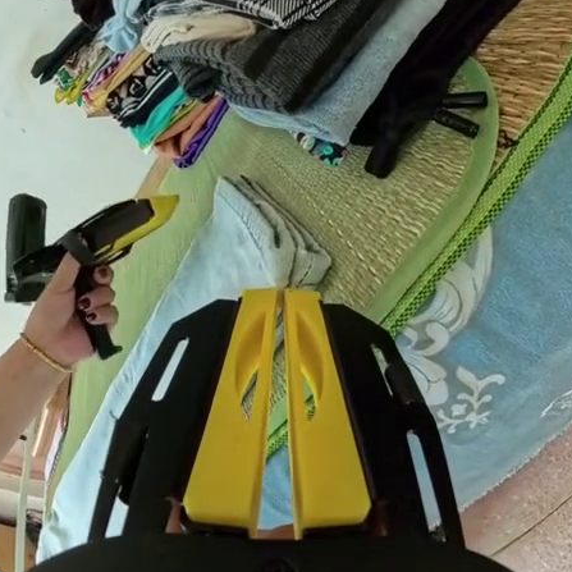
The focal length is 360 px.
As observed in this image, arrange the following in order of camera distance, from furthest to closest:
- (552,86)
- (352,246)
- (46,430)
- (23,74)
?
1. (46,430)
2. (23,74)
3. (352,246)
4. (552,86)

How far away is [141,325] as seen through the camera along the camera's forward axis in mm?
575

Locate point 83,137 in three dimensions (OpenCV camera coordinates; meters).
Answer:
(-0.618, -0.462, 0.951)

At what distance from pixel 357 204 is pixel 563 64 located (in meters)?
0.148

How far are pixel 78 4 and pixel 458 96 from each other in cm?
47.3

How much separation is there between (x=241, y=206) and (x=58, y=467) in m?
1.126

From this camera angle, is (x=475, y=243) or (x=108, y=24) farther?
(x=108, y=24)

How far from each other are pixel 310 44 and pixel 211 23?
99mm

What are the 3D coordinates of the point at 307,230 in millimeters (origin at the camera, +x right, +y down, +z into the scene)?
(16, -41, 265)

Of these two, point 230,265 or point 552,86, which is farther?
point 230,265

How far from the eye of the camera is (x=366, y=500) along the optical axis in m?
0.059

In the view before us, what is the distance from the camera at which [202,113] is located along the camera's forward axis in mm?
629

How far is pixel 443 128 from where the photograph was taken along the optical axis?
18.8 cm

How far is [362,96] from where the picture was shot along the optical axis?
0.178 meters

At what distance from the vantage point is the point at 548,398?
0.209m

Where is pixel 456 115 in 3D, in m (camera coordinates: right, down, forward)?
(0.093, -0.094, 0.173)

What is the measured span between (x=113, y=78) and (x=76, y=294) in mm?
457

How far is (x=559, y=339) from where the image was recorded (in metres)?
0.173

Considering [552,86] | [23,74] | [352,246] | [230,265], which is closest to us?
[552,86]

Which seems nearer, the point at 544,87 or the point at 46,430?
the point at 544,87

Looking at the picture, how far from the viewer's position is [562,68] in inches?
5.11

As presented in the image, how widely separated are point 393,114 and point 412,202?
5.9 cm

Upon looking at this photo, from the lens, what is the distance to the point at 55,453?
39.33 inches
